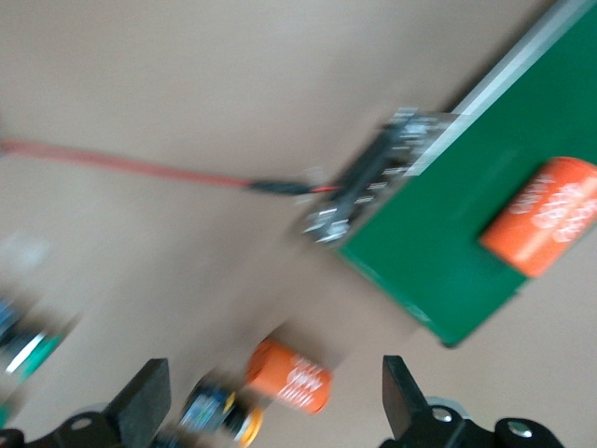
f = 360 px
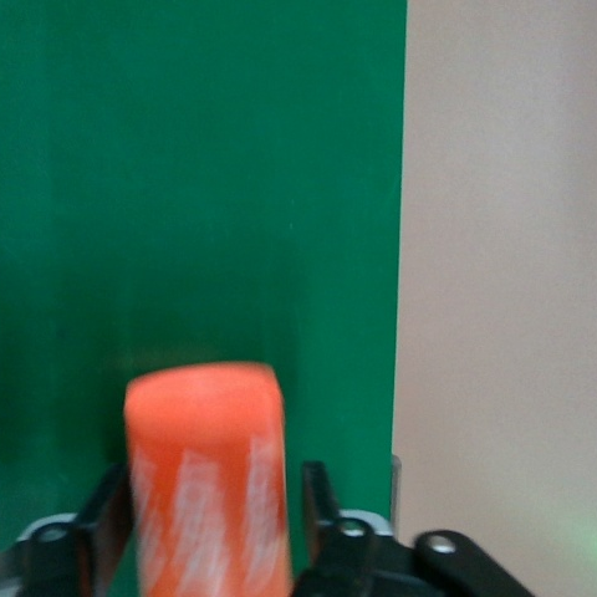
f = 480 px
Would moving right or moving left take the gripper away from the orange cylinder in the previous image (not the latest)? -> left
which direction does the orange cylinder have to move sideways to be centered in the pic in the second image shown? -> right
